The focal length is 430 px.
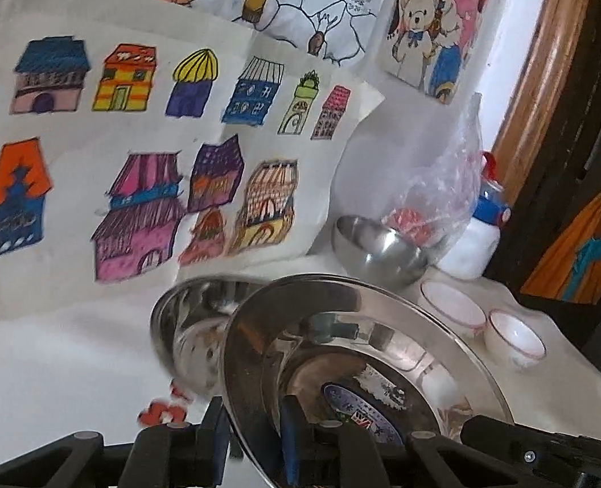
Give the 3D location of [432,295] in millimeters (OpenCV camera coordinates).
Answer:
(152, 55, 471)

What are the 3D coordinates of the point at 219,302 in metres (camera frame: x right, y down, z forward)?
(-0.062, 0.045, 0.325)

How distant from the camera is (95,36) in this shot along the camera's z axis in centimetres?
21.7

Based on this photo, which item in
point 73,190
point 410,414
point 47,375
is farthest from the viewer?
point 73,190

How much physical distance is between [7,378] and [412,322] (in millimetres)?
246

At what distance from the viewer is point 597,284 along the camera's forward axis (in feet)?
3.83

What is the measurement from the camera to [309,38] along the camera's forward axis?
35.0 cm

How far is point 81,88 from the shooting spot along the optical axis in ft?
0.75

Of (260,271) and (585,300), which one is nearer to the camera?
(260,271)

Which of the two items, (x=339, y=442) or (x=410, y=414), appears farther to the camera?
(x=410, y=414)

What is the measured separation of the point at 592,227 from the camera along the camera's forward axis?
97.5cm

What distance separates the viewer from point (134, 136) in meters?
0.28

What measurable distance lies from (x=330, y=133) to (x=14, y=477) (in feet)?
1.41

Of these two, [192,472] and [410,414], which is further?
[410,414]

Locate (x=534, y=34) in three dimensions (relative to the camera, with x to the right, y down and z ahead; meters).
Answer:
(0.407, -0.373, 0.591)

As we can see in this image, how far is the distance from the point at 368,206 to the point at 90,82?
423 mm

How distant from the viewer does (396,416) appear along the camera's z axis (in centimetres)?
18.7

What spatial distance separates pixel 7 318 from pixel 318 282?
0.736 feet

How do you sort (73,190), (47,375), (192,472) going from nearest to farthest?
(192,472) → (47,375) → (73,190)

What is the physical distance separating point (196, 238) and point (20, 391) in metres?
0.20

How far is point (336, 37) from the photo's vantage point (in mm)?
373

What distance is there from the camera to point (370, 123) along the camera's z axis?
49.3 centimetres

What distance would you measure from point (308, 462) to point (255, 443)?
0.04m
